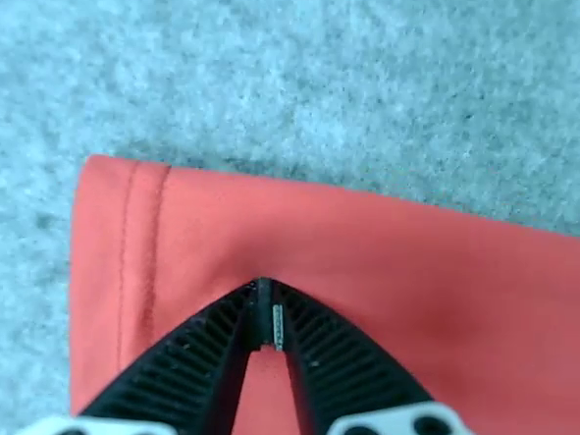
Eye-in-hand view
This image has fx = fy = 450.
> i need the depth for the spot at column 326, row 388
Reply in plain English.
The camera sees the spot at column 326, row 388 at a depth of 3.5 inches.
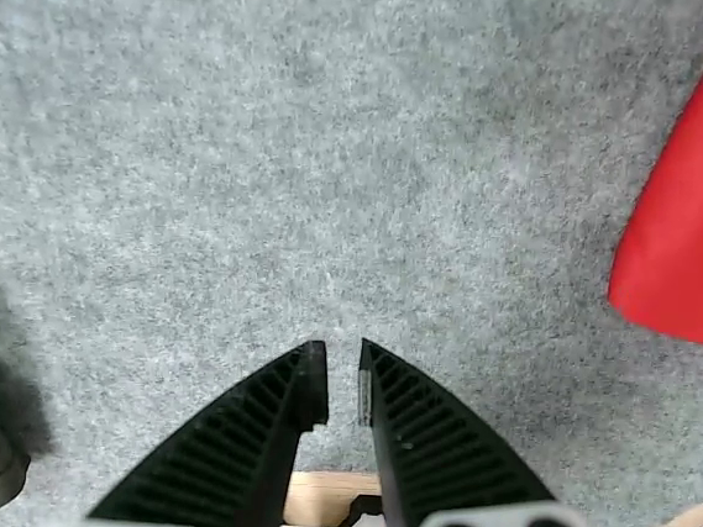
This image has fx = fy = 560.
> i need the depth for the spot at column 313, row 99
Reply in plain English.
The camera sees the spot at column 313, row 99 at a depth of 7.1 inches.
